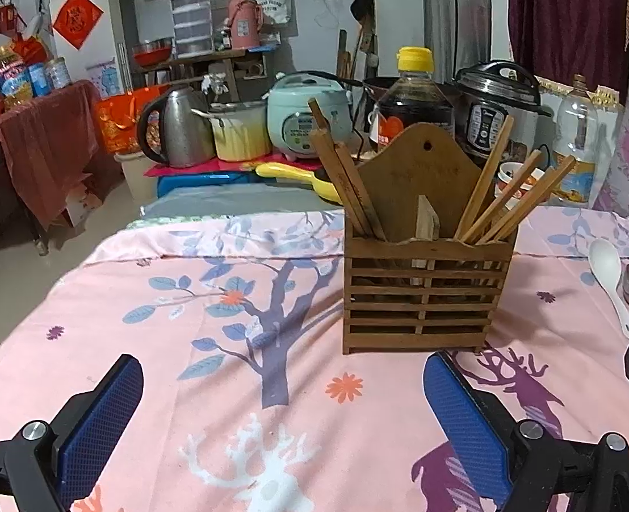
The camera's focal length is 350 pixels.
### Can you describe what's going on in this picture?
An open gripper with two padded fingers reaches over a table covered in a patterned cloth, with a wooden holder full of sticks standing in front of it. Behind it is a cluttered home kitchen area with pots, cookers, bottles and a metal kettle. A second table and some shelves stand further back in the room.

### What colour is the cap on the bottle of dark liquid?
The cap on the bottle of dark liquid is yellow.

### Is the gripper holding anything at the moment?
No, nothing.

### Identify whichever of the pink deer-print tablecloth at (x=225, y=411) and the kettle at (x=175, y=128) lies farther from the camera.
the kettle

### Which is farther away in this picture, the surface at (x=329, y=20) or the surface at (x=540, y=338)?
the surface at (x=329, y=20)

